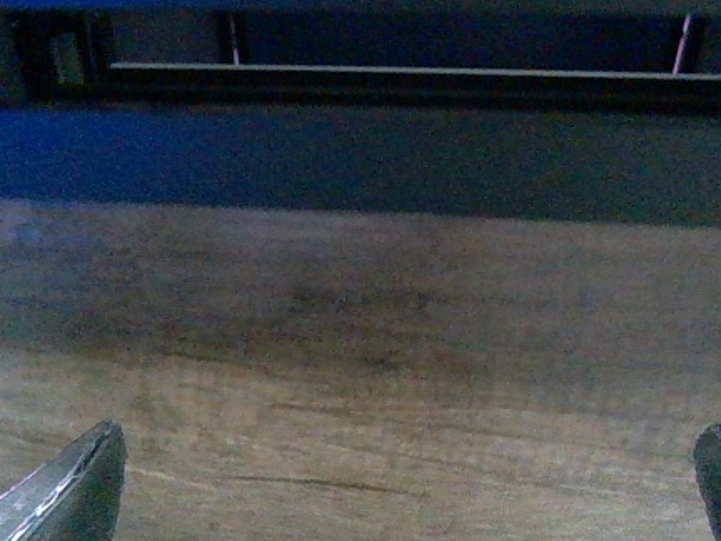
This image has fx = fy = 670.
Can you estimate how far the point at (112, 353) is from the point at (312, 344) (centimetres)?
6.6 centimeters or so.

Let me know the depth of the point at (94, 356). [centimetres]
Roughly 21.1 centimeters.

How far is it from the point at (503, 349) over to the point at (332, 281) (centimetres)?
The distance is about 5.3 centimeters.

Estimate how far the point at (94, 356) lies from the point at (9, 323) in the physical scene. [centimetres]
About 2.9 centimeters apart.

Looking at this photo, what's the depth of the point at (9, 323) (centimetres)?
Somewhere near 20.9 centimeters.

